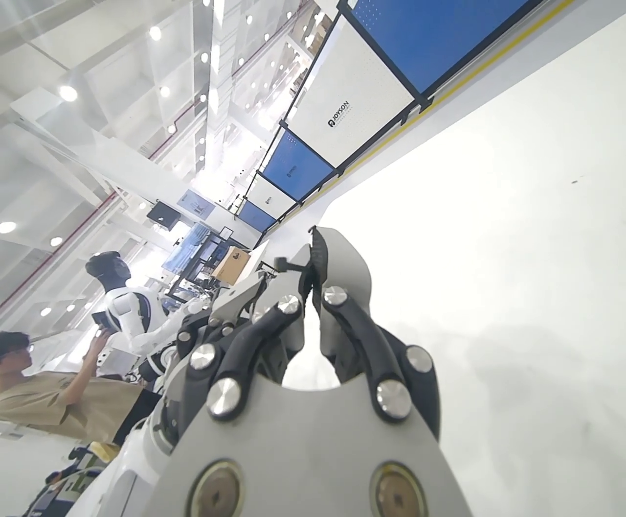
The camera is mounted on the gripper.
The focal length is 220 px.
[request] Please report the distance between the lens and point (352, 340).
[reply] 3.0 inches
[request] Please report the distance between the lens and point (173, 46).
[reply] 126.4 inches
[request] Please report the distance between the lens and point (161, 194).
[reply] 130.5 inches
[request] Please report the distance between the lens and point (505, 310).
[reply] 6.9 inches
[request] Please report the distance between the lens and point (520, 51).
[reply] 50.1 inches
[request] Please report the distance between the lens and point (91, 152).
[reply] 113.8 inches
